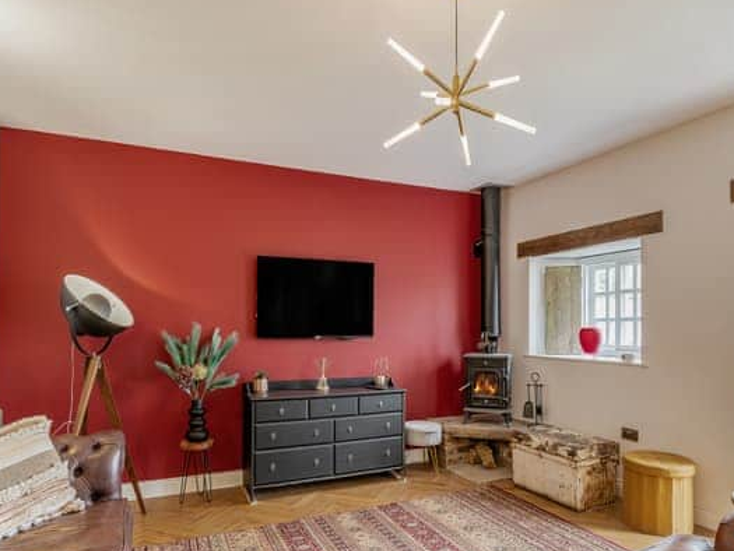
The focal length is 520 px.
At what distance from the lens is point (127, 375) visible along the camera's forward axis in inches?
161

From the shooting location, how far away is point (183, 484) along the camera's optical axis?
4028 mm

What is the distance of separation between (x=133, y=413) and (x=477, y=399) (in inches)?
116

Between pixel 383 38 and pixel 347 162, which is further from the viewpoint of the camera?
pixel 347 162

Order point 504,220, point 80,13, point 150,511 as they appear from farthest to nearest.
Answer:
point 504,220 > point 150,511 > point 80,13

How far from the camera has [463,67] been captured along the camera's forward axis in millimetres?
2799

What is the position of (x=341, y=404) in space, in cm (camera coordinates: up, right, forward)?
(-105, -20, 423)

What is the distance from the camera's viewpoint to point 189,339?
4.03 meters

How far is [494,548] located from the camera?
3.05 meters

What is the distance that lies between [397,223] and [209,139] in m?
1.93

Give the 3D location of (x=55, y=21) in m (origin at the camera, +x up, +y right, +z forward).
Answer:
(1.16, -1.42, 2.46)

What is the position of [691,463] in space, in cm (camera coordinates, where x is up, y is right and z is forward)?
(-121, 210, 326)

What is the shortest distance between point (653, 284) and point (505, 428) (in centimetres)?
178

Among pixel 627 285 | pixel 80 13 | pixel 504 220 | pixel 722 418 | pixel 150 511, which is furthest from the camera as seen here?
pixel 504 220

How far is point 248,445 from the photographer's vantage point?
4.08m

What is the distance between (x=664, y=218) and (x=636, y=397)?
1.34m

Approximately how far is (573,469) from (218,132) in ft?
11.5

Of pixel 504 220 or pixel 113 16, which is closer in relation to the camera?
pixel 113 16

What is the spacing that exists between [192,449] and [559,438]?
2773 millimetres

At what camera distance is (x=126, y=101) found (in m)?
3.34

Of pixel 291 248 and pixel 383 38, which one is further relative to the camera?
pixel 291 248

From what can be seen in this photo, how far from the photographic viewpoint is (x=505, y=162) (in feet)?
14.6

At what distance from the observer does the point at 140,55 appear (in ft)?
8.97
